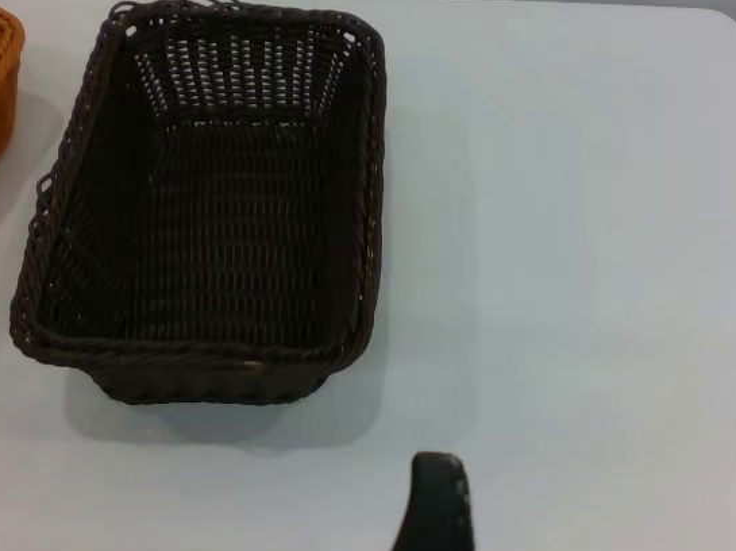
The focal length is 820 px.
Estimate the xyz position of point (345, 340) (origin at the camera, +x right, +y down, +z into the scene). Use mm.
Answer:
(-12, 35, 433)

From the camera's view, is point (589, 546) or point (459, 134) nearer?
point (589, 546)

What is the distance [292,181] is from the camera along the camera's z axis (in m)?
0.600

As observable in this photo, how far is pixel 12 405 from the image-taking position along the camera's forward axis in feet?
1.655

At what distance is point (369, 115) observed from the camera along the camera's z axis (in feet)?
1.707

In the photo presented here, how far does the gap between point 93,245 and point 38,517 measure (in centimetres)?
16.3

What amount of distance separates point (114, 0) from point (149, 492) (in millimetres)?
447

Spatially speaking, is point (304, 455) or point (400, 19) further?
point (400, 19)

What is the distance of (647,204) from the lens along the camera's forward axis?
608 mm

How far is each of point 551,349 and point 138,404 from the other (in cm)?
26.5

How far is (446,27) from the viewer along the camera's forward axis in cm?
71.2

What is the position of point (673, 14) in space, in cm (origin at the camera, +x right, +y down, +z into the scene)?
(26.4, -22.7, 72.9)

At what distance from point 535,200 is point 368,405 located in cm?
20.7

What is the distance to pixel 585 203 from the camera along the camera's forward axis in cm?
60.8

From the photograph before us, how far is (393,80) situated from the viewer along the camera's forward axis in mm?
674

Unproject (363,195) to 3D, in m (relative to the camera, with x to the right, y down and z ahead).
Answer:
(-0.002, -0.048, 0.486)

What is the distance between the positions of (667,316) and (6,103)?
18.76 inches

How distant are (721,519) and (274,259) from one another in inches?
12.47

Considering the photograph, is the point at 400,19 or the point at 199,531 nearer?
the point at 199,531

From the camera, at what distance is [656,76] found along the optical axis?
684 mm

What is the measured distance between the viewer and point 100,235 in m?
0.514
